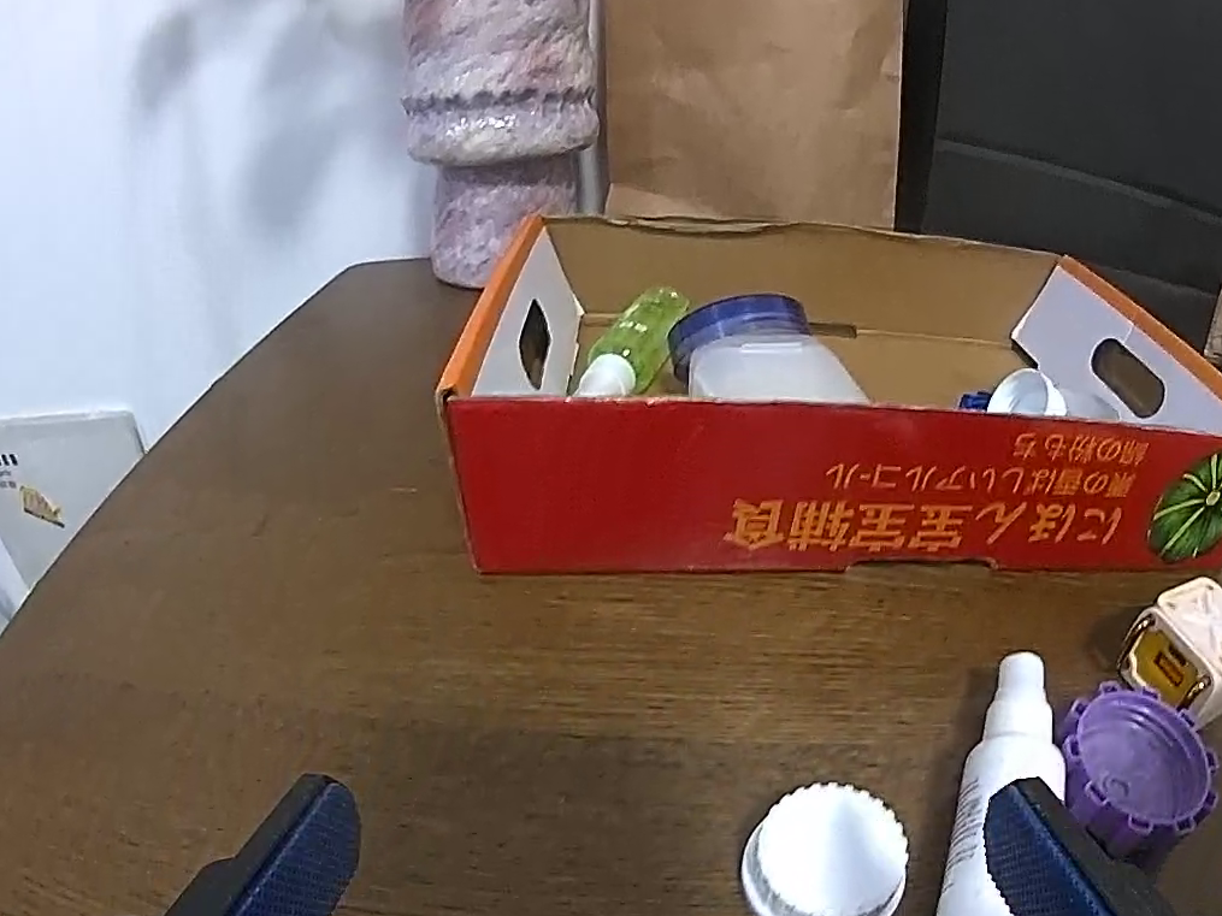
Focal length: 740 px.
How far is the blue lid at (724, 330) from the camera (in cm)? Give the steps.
Actual span ≈ 6.0 cm
Endpoints: (671, 351), (799, 303)
Apparent span = √((799 - 671)² + (351 - 303)²) = 137 px
Distance from the camera = focal length × actual span / apparent span = 740 × 6.0 / 137 = 32.4 cm
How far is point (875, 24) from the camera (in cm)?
38.0
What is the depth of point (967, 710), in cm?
21.1
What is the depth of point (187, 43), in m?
0.417
